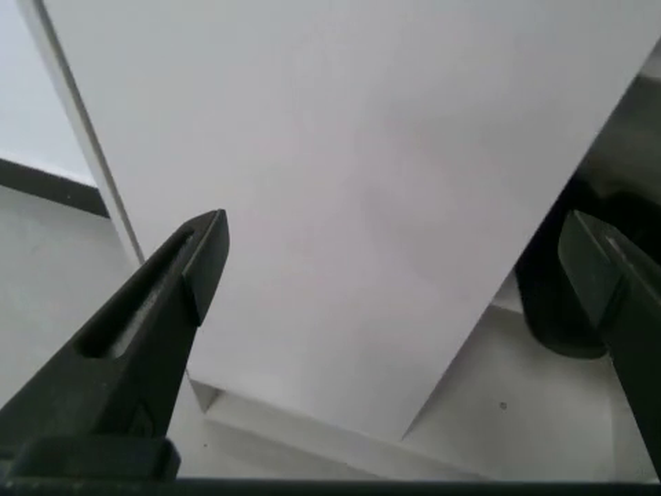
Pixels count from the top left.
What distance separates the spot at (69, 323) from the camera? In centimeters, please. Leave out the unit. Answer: 64
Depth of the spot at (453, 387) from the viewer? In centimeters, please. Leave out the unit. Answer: 52
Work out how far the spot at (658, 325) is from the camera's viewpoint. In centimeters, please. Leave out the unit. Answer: 8
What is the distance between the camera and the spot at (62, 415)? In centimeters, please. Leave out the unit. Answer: 7
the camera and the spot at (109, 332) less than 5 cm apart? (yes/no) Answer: no
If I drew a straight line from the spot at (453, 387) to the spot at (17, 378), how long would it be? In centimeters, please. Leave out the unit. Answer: 54
